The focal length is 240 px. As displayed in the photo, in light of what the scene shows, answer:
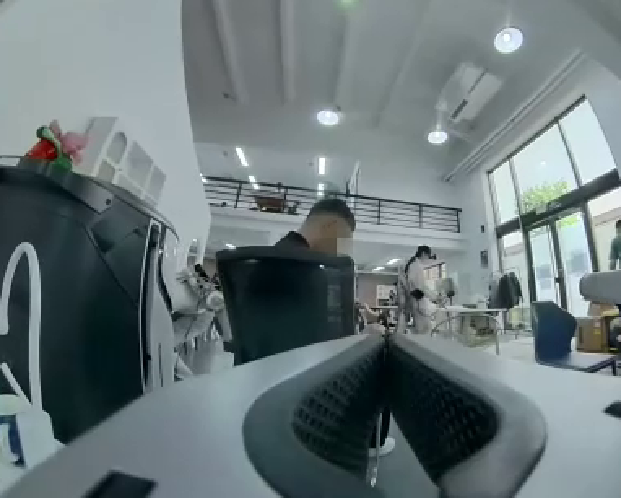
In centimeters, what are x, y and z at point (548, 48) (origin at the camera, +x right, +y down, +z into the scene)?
(432.5, -387.6, 229.6)

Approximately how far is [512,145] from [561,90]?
6.153 feet

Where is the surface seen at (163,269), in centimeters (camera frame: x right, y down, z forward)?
(-57.0, 8.7, 95.3)

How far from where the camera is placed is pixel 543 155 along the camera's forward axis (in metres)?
3.646

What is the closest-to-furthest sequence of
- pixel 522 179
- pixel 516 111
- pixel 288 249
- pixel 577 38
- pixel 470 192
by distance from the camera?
pixel 288 249 → pixel 577 38 → pixel 516 111 → pixel 522 179 → pixel 470 192

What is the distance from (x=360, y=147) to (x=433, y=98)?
2532 millimetres

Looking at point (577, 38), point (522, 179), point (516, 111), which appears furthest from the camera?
point (522, 179)

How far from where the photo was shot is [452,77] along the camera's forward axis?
397.2cm

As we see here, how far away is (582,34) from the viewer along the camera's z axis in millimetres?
1626

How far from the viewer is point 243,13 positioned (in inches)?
156.24

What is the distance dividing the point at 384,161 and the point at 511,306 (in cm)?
539.6

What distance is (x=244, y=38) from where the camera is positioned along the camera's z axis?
4.554 meters

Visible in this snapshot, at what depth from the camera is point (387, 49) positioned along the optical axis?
409.2 cm

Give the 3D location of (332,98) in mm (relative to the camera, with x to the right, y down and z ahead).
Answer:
(407, -3982, 5875)

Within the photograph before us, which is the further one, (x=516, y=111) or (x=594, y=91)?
(x=516, y=111)

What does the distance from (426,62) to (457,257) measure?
5.580 metres

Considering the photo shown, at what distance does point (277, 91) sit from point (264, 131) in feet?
3.688

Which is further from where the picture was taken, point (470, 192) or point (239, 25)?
point (470, 192)

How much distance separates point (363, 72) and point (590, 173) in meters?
5.455

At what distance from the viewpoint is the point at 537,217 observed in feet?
12.800

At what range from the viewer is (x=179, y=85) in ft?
8.605

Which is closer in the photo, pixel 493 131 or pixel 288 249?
pixel 288 249

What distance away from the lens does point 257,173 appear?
7181mm
